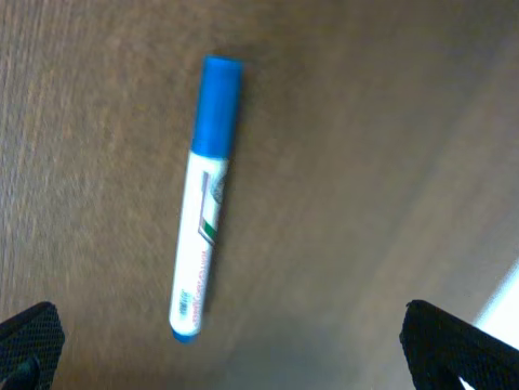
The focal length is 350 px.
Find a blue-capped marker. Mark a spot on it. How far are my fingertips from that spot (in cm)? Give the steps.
Where the fingertips would meet: pixel (232, 320), depth ≈ 9.5 cm
Blue-capped marker: pixel (222, 72), depth ≈ 13.6 cm
Forward = object depth - fingertip depth = 13.6 - 9.5 = 4.1 cm
Right of the fingertips ≈ -0.5 cm
Down from the fingertips ≈ -8.2 cm
Distance = √(forward² + right² + down²) = √(4.1² + (-0.5)² + (-8.2)²) = 9.2 cm
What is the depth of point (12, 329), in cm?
7.6
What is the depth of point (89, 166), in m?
0.15
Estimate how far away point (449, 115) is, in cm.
20.0
